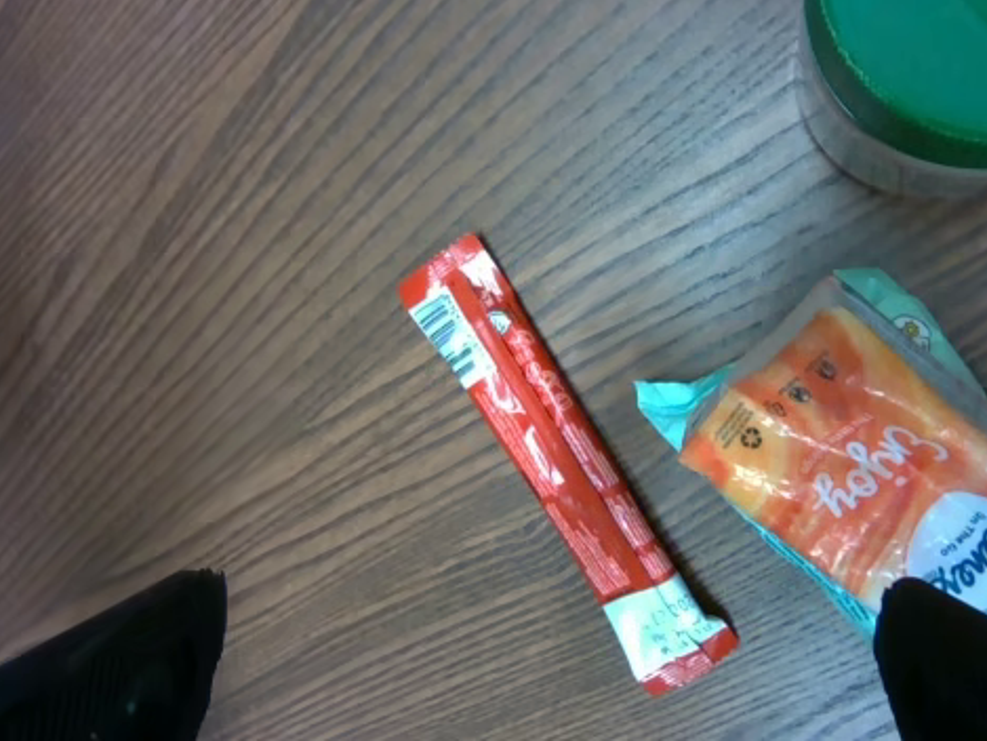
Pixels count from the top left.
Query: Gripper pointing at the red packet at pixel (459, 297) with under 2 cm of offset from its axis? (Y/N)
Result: N
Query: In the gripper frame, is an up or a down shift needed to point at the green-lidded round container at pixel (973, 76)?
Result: Up
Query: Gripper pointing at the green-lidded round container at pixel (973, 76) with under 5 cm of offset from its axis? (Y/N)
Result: N
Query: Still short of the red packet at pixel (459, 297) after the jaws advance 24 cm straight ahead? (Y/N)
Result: N
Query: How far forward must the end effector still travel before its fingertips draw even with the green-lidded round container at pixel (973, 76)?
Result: Approximately 1.7 in
